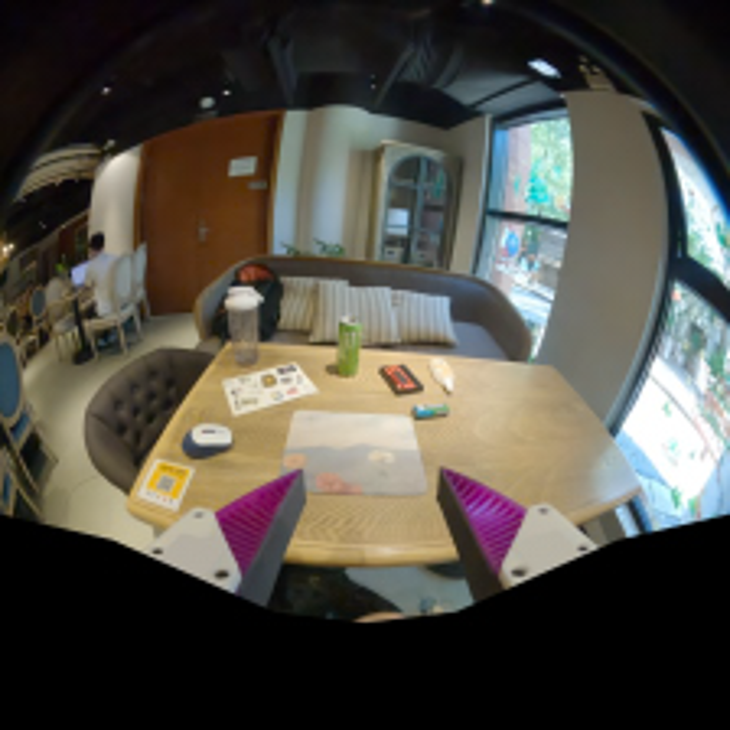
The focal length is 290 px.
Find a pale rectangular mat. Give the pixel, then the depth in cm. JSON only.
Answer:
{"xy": [360, 451], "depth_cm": 53.2}

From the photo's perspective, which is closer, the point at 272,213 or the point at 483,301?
the point at 483,301

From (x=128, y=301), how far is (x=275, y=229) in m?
1.78

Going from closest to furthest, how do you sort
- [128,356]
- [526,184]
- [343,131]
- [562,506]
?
[562,506] < [526,184] < [128,356] < [343,131]

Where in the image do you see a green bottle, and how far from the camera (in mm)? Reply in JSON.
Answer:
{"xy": [350, 343], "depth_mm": 713}

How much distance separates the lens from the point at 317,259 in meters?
1.74

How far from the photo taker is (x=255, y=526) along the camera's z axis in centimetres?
9.3

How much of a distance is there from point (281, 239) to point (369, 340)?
2.08m

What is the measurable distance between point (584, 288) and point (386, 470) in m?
1.40

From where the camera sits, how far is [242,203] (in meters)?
2.60

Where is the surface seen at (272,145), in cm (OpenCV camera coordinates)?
(-104.3, -244.6, 232.4)

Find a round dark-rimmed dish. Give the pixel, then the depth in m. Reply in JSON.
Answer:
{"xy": [210, 438], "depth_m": 0.473}

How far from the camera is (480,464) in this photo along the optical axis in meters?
0.52

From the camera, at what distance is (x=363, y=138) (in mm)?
2359

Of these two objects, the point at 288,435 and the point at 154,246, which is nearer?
the point at 288,435

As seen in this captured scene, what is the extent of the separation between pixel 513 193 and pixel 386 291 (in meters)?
1.57

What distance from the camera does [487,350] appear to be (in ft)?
4.75

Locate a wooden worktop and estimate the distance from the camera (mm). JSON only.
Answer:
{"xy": [523, 441], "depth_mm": 576}

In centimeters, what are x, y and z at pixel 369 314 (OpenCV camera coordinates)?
(2.3, -26.7, 151.3)

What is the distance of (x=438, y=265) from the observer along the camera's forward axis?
9.492ft

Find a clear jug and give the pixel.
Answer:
(242, 317)

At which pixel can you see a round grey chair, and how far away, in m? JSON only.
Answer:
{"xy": [138, 405], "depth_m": 0.733}

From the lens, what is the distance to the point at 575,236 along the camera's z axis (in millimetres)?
1114
